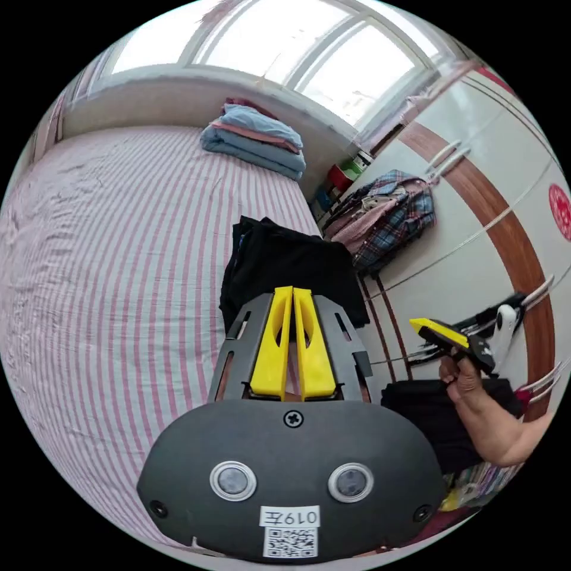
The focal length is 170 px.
Q: what depth is pixel (383, 262) at
In mm, please. Leave out the unit.
A: 1033
Q: What is the range offset of pixel (361, 220) behind pixel (175, 395)? In mm, please. Leave out the unit.
A: 711
Q: Camera distance of pixel (358, 169)? In mm, please. Leave out the unit.
A: 1264
Q: depth check: pixel (185, 392) beyond pixel (382, 297)? Reply YES or NO.
A: NO
Q: From the camera, how far is pixel (405, 370)? In mm, please. Leave out the unit.
A: 922
Q: Estimate the distance that separates pixel (405, 370) and pixel (383, 262). In mm, please. Leave out the unit.
A: 783
Q: Measure pixel (175, 395) to pixel (185, 392), straight line. In mm, please. Leave out the unit.
A: 24
